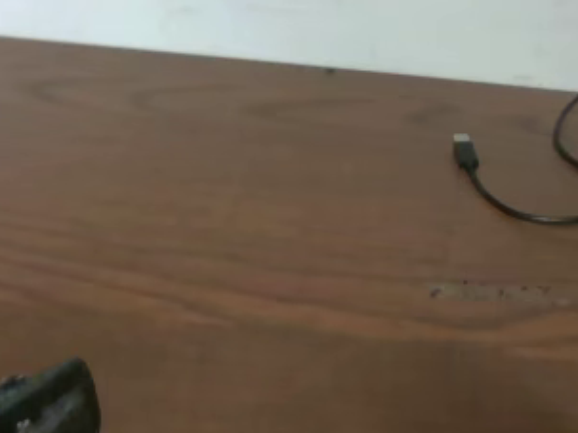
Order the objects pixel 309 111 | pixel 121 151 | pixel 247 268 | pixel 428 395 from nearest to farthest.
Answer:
pixel 428 395 → pixel 247 268 → pixel 121 151 → pixel 309 111

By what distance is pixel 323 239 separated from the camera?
383mm

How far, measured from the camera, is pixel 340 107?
52.8cm

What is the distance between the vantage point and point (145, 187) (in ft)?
1.42

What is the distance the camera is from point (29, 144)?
0.48 metres

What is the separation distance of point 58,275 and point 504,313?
0.24m

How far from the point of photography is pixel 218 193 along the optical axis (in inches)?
16.74

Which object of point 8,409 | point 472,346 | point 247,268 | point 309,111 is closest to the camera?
point 8,409

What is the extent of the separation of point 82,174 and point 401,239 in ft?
0.73

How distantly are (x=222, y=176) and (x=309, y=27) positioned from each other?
8.47 inches

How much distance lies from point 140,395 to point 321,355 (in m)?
0.08

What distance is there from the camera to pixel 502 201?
1.346ft

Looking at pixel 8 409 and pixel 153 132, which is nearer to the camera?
pixel 8 409

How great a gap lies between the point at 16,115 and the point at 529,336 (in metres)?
0.42

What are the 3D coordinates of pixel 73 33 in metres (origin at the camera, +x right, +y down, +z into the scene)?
(-0.205, -0.179, 0.638)

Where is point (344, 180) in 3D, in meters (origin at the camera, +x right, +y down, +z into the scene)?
(0.040, -0.026, 0.435)

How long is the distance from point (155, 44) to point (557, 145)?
1.288 ft

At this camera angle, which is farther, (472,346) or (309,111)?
(309,111)

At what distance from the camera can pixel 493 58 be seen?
56.1cm

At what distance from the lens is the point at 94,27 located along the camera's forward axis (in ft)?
2.06

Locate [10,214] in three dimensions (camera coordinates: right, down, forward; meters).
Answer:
(-0.168, -0.002, 0.413)

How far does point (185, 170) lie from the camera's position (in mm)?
451

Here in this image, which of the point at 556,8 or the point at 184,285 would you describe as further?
the point at 556,8
